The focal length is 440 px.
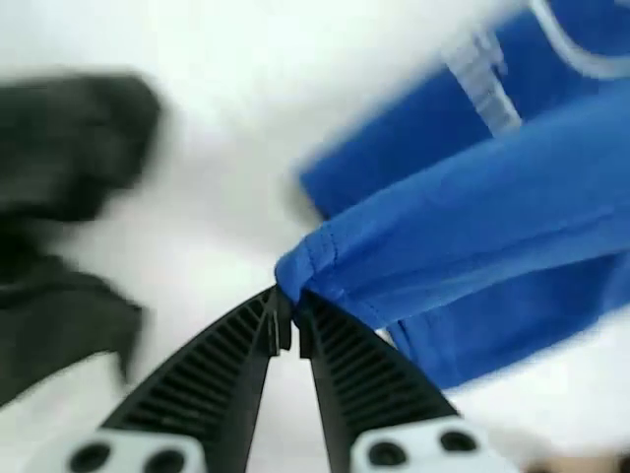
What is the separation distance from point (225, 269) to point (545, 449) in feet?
0.648

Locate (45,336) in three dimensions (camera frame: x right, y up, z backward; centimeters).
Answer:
(-12.2, -4.5, -20.2)

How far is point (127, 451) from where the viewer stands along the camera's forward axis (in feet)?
0.232

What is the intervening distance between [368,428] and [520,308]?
6.06 inches

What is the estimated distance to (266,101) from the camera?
19.8 cm

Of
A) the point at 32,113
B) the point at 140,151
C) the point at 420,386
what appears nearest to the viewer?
the point at 420,386

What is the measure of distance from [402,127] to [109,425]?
0.158m

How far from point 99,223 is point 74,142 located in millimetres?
56

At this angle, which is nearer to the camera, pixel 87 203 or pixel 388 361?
pixel 388 361

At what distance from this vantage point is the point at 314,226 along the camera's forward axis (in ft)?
0.708

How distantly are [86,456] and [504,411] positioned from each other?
222mm

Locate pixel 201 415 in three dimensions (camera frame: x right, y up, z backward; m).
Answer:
(-0.021, -0.034, -0.084)

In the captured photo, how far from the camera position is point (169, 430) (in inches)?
3.14

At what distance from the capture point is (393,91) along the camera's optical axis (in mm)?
192

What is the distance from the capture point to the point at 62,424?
0.223 m

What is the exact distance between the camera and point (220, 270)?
229 millimetres

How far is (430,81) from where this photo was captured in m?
0.187

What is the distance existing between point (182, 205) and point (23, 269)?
7.5cm

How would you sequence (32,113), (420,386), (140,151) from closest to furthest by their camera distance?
1. (420,386)
2. (32,113)
3. (140,151)

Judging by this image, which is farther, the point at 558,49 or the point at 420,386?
the point at 558,49

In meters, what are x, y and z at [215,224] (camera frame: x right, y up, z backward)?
(-0.050, 0.006, -0.220)

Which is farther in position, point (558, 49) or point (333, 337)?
point (558, 49)

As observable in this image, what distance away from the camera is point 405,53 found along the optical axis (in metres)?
0.186
